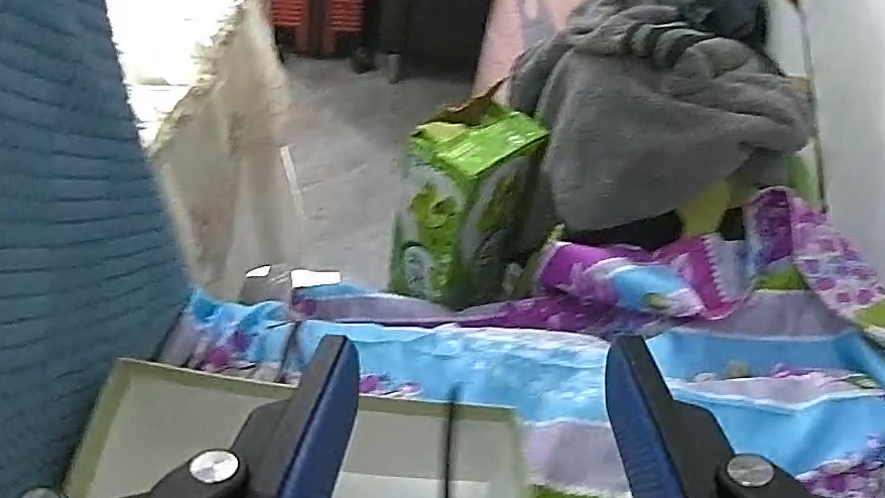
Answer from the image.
What would the green carton at pixel (474, 158) measure tip to tip, in cm?
Answer: 32.4 cm
Which is closer to the camera if you compare the box at pixel (154, 417) and the flowered bedspread at pixel (776, 331)?
Answer: The box
How far does the box at pixel (154, 417) sit from the green carton at pixel (474, 158), in cm?
Answer: 55.2 cm
